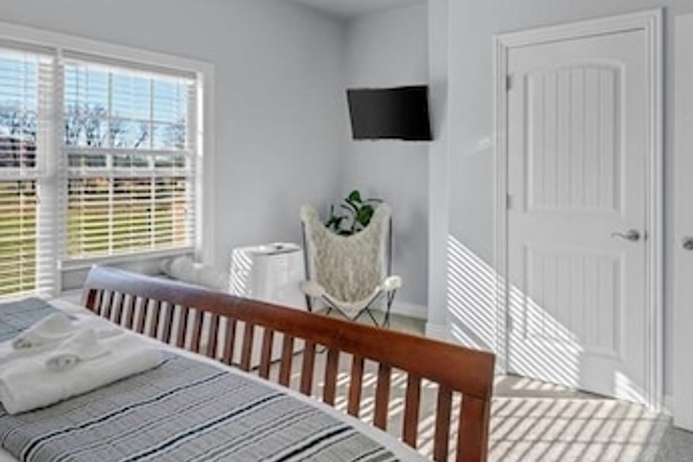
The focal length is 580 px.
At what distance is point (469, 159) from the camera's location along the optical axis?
144 inches

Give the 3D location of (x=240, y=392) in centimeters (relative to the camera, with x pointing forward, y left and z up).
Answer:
(147, 24, -38)

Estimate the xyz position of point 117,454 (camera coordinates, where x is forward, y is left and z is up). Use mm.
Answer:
(1205, 415, -410)

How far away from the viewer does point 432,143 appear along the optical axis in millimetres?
4446

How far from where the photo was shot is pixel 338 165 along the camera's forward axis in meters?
5.26

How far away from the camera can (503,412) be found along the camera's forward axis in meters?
3.01

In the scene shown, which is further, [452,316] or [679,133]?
[452,316]

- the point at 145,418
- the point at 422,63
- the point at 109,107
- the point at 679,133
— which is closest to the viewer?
the point at 145,418

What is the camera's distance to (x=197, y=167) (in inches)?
166

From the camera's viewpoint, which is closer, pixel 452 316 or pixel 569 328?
pixel 569 328

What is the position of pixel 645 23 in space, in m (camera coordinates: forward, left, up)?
(2.72, -1.55, 1.07)

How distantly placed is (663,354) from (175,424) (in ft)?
8.19

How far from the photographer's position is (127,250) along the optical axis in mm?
3929

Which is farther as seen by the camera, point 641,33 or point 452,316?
point 452,316

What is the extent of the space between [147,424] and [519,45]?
2.84 metres

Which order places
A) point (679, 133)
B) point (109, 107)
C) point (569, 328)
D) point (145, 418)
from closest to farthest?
point (145, 418)
point (679, 133)
point (569, 328)
point (109, 107)

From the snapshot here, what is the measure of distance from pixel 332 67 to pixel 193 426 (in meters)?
4.22

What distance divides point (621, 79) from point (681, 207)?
0.76m

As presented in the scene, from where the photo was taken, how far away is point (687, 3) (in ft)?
8.49

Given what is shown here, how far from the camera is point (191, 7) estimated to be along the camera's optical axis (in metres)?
4.01

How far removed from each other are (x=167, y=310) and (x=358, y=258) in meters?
2.35

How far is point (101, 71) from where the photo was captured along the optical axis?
3722 millimetres

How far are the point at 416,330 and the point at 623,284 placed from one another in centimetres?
199
